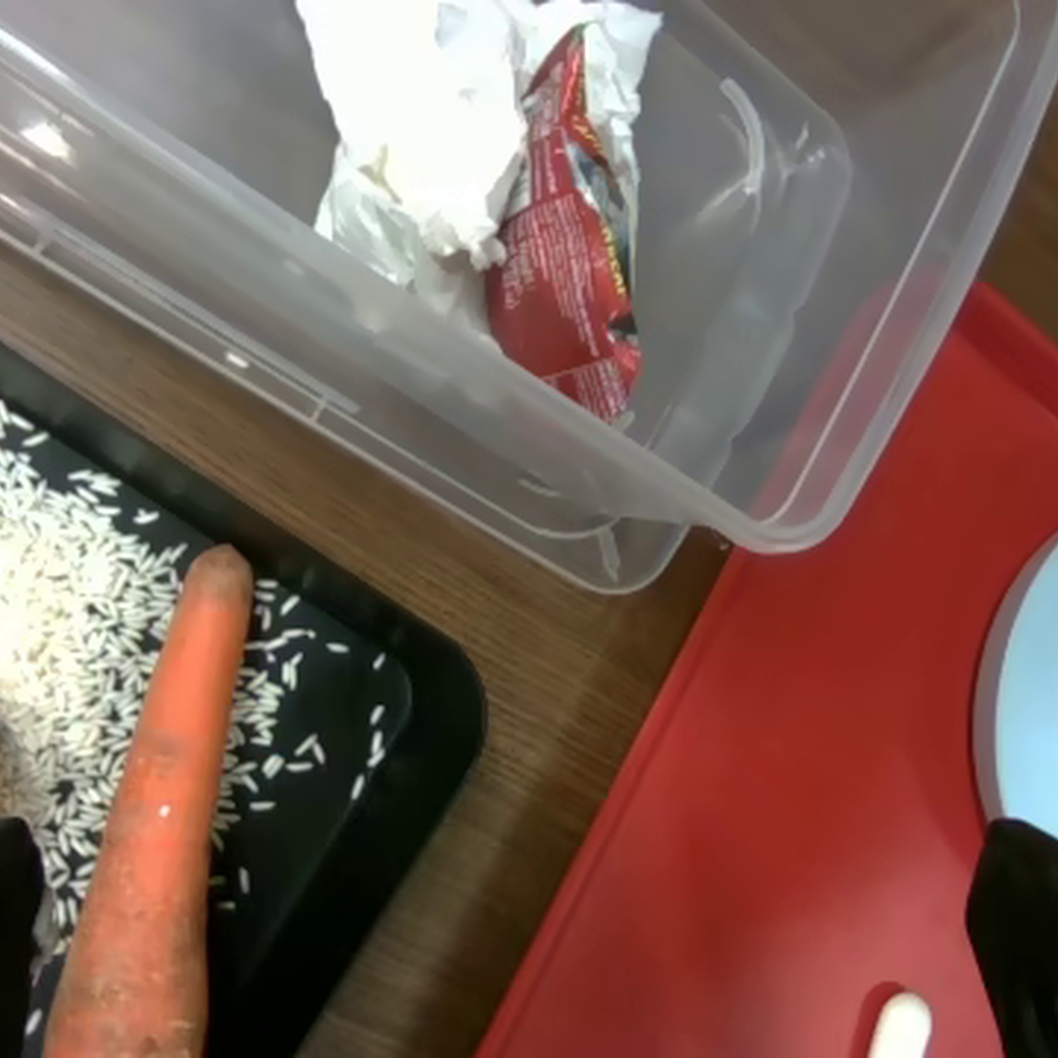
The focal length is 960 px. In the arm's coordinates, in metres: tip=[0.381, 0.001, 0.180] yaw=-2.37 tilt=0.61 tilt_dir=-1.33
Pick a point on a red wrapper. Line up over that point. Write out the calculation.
Red wrapper: at (530, 177)
Going straight down, the gripper lands at: (287, 685)
Gap right in the picture ≈ 0.051 m
Gap up in the picture ≈ 0.134 m
Picture right, in the arm's axes = (cos(yaw), sin(yaw)) = (cos(-2.37), sin(-2.37)) = (-0.717, -0.697)
Picture up, in the arm's axes = (-sin(yaw), cos(yaw)) = (0.697, -0.717)
Move = gap right · picture right + gap up · picture up = 0.051 · (-0.717, -0.697) + 0.134 · (0.697, -0.717) = (0.057, -0.132) m
Goal = tip + move = (0.381, 0.001) + (0.057, -0.132) = (0.438, -0.131) m
Distance to move = √(0.057² + (-0.132)²) = 0.144 m
Already lined up (within 0.02 m)? 0.144 ≥ 0.02, so no
